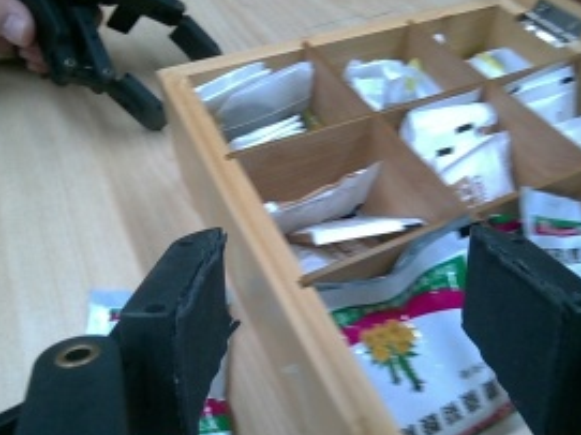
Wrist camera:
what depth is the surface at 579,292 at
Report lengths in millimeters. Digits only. 72
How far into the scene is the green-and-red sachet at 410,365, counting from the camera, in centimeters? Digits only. 15.6
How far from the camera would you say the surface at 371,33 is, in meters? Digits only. 0.270
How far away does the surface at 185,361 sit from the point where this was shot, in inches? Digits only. 2.8
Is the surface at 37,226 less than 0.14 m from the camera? no
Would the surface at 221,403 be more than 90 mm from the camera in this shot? yes
